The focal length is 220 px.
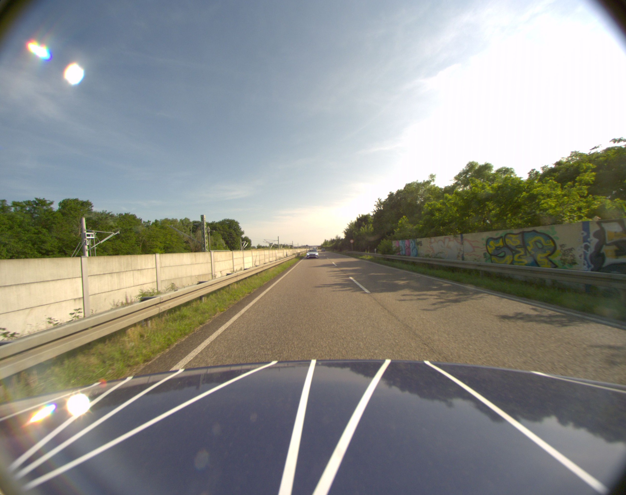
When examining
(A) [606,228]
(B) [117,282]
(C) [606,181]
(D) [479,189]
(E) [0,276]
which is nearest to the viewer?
(A) [606,228]

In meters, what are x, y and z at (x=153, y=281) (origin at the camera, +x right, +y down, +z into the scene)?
(-11.46, 2.24, 15.67)

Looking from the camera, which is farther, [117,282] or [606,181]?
[606,181]

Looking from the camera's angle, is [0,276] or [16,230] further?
[16,230]

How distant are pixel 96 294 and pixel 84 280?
1.00 m

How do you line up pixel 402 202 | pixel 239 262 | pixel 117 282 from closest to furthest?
pixel 117 282 → pixel 239 262 → pixel 402 202

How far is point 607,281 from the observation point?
4.87 metres

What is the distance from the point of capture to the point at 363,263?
65.3 ft

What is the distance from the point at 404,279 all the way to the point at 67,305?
51.5 ft

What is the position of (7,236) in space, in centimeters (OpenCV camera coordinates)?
(-4072, -170, 2919)

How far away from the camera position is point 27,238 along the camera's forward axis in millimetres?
31451

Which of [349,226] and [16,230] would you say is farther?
[349,226]

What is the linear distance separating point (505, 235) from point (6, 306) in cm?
2076

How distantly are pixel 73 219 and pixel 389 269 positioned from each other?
55.1 metres

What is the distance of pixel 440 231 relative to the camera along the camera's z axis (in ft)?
52.9

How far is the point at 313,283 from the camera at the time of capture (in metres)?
9.71

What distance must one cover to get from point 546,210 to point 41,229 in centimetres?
5914

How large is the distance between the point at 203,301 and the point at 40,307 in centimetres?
876

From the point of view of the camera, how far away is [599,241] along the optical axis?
6.75 metres

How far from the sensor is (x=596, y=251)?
269 inches

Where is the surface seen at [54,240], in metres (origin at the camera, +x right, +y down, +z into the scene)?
(-41.23, -1.45, 34.89)

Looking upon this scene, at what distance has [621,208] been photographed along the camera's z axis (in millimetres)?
8779

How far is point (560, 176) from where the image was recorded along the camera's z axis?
16769mm
